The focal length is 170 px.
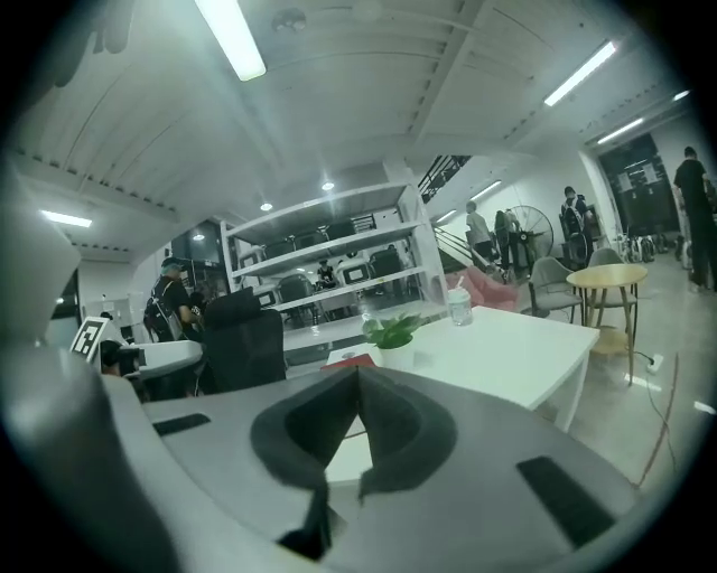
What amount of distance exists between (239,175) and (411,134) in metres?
2.417

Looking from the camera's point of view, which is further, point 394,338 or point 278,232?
point 278,232

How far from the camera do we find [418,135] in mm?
1730

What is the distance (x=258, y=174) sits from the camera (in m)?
1.850

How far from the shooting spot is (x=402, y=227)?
144.6cm

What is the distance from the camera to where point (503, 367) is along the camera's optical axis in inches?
12.22

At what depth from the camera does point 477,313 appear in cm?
68.2

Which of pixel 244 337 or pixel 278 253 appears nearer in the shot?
pixel 244 337

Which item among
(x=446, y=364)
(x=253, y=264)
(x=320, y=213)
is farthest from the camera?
(x=320, y=213)

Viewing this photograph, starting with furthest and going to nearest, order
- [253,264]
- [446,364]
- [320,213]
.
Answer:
[320,213] > [253,264] > [446,364]

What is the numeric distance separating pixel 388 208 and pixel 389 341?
2001 mm

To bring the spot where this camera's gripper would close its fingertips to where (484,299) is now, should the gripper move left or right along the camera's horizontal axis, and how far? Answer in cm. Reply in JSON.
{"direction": "right", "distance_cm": 148.2}

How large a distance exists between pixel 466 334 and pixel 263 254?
5.697ft

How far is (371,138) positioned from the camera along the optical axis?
1884 millimetres

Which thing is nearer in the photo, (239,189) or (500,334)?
(500,334)

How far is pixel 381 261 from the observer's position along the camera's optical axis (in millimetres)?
1566

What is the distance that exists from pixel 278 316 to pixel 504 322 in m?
0.996

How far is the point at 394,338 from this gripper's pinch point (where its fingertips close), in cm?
36.1

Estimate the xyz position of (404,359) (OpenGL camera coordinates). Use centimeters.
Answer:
(13.4, -21.8, -44.6)

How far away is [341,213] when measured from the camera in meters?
1.845

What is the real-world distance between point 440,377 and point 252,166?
8.880 feet

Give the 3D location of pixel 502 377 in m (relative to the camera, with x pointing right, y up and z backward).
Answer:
(0.328, -0.215, -0.282)

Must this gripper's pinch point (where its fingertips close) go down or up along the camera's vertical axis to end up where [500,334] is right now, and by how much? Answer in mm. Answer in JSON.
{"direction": "down", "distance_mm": 119}

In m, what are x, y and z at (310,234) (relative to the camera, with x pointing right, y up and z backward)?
(-0.445, 0.464, -1.529)

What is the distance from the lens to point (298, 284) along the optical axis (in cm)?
157.1

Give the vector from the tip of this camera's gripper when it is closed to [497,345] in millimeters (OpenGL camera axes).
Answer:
(431, -135, -300)

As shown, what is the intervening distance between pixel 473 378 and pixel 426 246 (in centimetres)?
176.3
